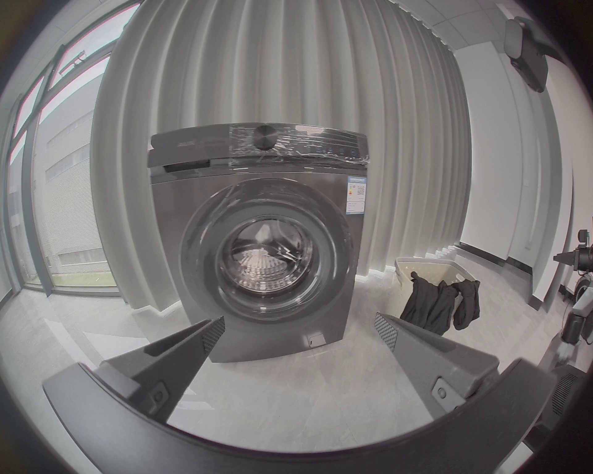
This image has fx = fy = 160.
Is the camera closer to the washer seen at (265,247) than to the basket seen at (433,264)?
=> yes
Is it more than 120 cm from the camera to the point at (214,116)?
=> no
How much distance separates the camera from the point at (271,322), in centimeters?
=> Its depth is about 46.9 cm.
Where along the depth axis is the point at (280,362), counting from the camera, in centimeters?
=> I'd estimate 57.4 cm.
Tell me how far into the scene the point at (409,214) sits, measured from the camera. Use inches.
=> Close to 43.7 in.
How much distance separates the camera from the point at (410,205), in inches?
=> Roughly 42.5 in from the viewpoint.
